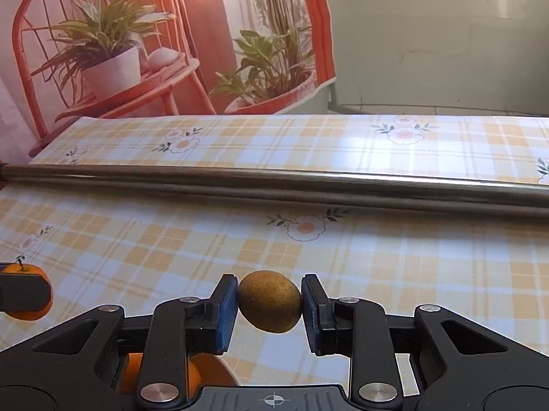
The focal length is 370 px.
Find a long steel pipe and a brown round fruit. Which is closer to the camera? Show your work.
Long steel pipe: at (315, 187), depth ≈ 30.9 cm
Brown round fruit: at (268, 301), depth ≈ 13.0 cm
Depths: 13.0 < 30.9
Closer to the camera: brown round fruit
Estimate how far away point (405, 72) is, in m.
1.27
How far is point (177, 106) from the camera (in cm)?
88.8
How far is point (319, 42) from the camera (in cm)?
111.8
